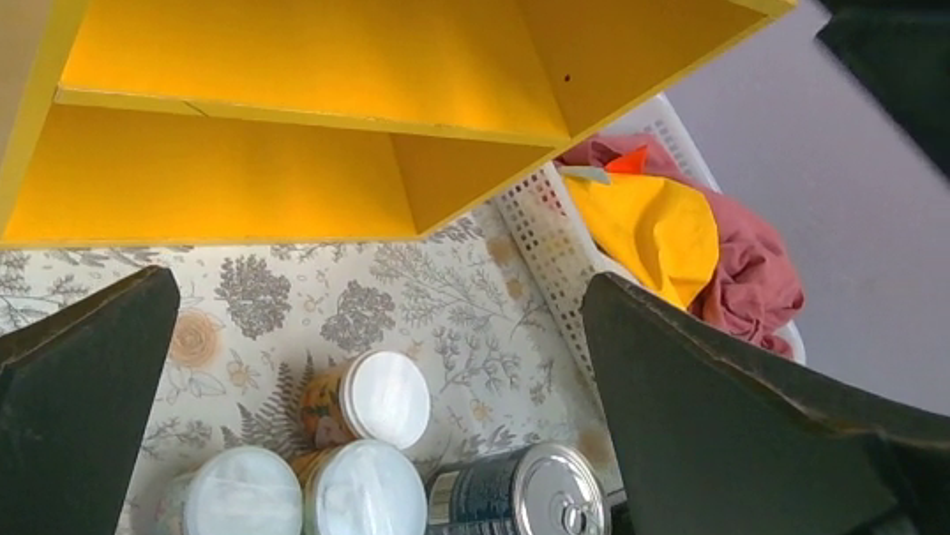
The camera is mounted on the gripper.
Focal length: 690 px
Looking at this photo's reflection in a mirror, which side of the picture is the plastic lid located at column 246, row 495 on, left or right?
right
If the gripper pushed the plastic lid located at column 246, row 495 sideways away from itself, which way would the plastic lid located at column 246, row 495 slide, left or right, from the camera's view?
left
